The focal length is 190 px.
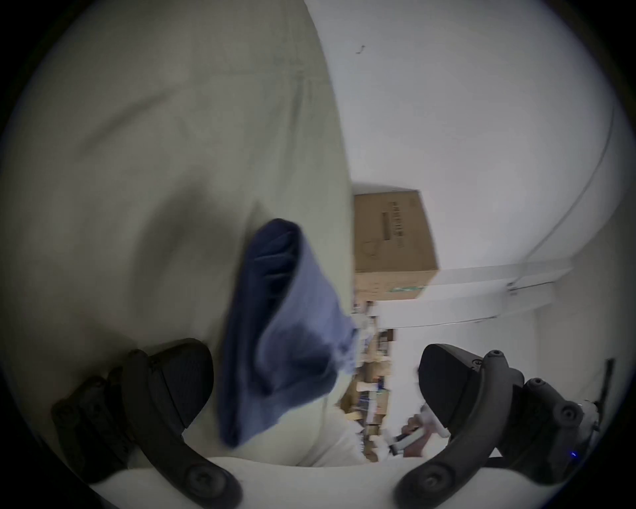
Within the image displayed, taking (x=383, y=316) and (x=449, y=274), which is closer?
(x=449, y=274)

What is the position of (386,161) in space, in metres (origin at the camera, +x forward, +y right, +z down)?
(0.999, 0.408, -0.564)

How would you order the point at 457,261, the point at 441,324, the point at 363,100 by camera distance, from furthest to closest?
the point at 441,324 → the point at 457,261 → the point at 363,100

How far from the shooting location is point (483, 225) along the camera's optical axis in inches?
52.51

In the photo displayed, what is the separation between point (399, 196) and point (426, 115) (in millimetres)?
575

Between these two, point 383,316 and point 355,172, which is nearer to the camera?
point 355,172

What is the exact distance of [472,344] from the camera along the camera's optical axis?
2549 millimetres

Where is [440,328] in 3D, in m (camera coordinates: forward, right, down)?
(2.843, 2.252, 1.361)

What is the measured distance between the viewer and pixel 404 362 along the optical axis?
2.773 m

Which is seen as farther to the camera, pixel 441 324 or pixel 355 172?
pixel 441 324

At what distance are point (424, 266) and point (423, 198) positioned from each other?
0.616 metres

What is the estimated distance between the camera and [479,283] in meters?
2.155

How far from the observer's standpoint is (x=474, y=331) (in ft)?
8.627

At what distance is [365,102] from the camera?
2.270 ft

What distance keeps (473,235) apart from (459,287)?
3.962 feet

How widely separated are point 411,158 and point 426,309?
2.957 metres

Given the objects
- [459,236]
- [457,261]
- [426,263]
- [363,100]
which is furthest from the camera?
[457,261]

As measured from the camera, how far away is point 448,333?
9.074 feet

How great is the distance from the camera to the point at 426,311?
2985mm

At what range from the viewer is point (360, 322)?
0.907m

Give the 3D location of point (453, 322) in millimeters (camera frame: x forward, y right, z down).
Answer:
(2772, 2517, 1251)

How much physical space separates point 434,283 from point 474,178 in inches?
67.27

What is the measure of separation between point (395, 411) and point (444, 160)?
370.1 cm
